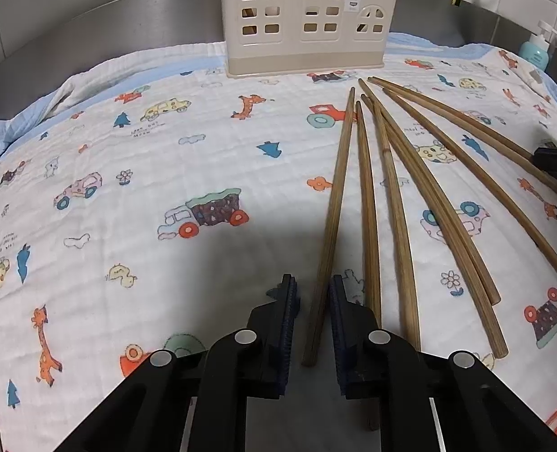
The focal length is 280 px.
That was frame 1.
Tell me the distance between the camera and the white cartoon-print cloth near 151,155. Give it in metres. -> 0.190
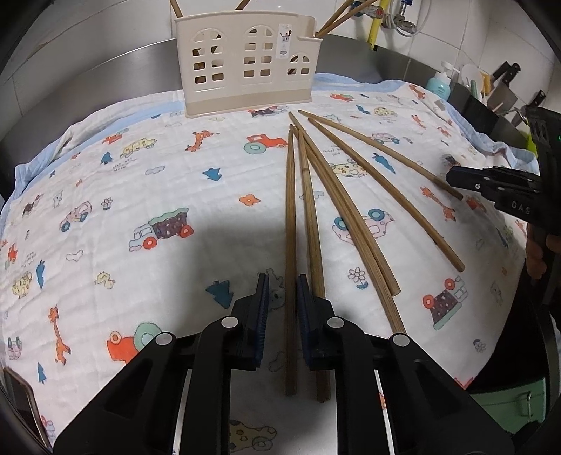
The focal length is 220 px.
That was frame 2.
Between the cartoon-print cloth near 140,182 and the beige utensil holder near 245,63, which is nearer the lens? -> cartoon-print cloth
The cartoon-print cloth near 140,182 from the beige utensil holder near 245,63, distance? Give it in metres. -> 0.187
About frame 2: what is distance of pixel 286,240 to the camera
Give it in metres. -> 0.147
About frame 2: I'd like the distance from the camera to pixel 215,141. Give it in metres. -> 0.211
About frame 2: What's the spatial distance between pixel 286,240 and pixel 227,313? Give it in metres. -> 0.063
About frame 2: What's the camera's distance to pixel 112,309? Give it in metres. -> 0.102
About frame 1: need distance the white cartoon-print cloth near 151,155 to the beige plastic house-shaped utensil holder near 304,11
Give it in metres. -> 0.197
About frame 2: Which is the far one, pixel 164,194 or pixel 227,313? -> pixel 164,194
